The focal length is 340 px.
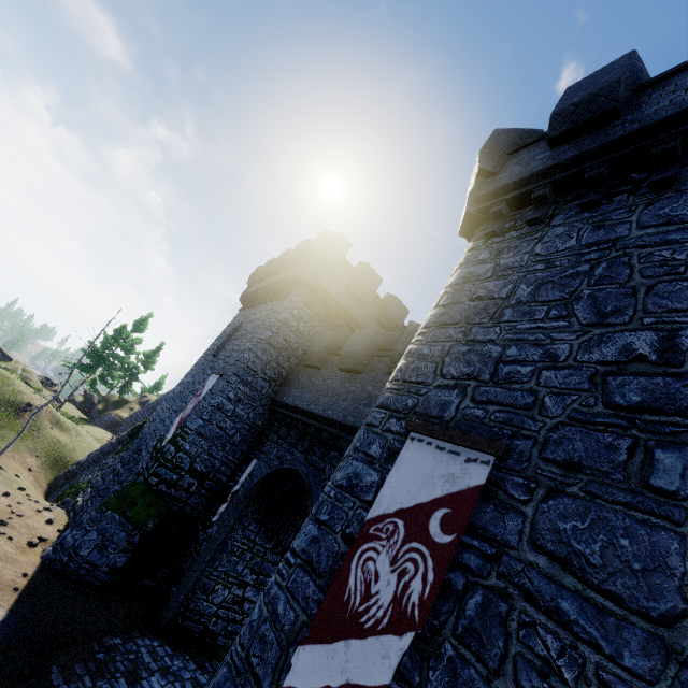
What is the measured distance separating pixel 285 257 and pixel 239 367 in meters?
8.71

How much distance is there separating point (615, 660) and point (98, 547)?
14.6 meters

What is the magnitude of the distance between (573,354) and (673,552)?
7.99 feet

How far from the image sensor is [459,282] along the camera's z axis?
7.75 meters

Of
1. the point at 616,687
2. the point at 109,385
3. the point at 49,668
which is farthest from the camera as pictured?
the point at 109,385

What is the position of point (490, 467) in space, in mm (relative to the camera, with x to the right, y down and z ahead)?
(1846, 1549, 4328)

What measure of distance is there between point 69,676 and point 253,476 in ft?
22.5

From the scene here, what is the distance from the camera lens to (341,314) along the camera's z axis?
1812 centimetres

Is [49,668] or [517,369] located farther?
[49,668]

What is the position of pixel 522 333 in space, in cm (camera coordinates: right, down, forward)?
(287, -16, 551)

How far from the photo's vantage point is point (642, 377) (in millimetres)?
3896

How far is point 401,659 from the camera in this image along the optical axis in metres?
3.69

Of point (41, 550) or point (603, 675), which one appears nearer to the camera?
point (603, 675)

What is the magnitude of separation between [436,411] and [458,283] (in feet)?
11.1

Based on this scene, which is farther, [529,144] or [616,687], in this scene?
[529,144]

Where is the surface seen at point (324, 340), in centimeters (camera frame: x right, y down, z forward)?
(-89, -17, 1538)

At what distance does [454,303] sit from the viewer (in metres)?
7.34

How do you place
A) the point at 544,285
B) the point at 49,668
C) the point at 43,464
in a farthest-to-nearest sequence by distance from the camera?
the point at 43,464, the point at 49,668, the point at 544,285

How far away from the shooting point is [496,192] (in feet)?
27.5

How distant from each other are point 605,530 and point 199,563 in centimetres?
1313

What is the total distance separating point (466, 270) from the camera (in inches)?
311

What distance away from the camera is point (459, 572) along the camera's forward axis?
3.86 metres

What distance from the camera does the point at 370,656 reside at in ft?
12.6
